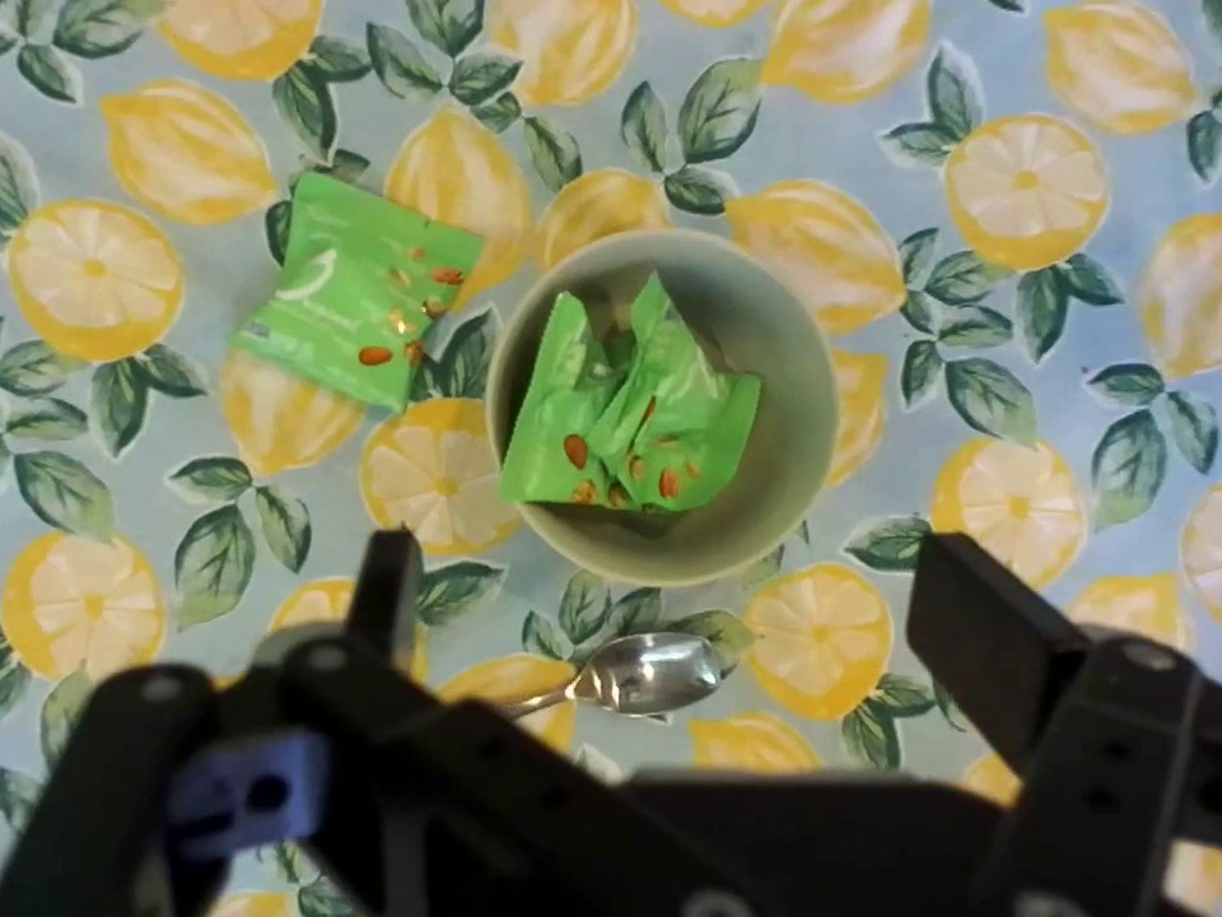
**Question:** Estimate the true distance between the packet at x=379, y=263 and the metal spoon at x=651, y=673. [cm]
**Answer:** 22.5

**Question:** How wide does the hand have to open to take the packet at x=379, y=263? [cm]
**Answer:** 7.1

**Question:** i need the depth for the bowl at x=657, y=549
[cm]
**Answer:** 40.6

